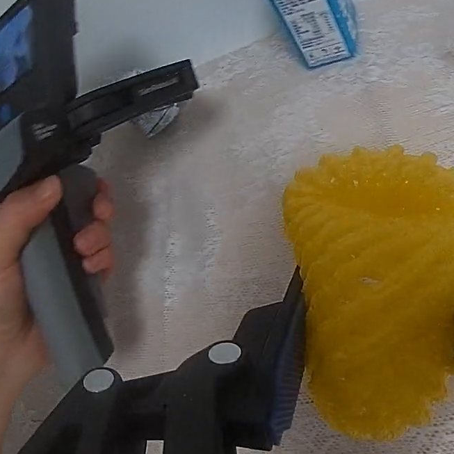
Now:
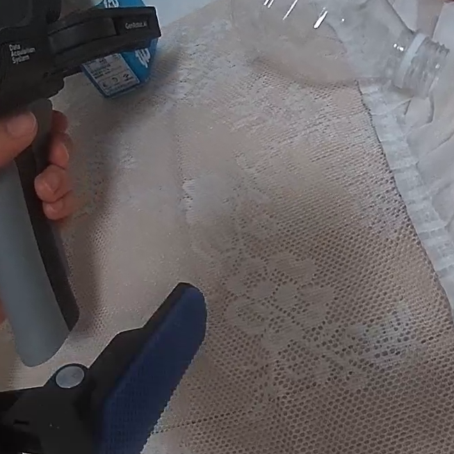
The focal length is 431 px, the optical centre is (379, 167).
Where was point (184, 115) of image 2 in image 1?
[380, 97]
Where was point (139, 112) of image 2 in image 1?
[325, 90]
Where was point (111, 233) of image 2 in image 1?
hidden
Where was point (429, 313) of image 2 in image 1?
out of view
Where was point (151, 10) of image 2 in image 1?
moved
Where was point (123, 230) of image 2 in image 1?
hidden
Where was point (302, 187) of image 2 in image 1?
out of view
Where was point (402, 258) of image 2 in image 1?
out of view
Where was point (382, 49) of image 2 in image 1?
out of view
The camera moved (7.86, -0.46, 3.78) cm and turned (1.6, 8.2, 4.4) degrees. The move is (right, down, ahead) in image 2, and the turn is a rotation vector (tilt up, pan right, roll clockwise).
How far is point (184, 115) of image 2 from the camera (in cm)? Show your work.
Same point in image 1: (380, 97)
Lens distortion: too large to triangulate
Depth ≈ 25.0 cm
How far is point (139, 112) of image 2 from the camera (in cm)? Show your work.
Same point in image 1: (325, 90)
Lens distortion: too large to triangulate
Depth ≈ 26.1 cm
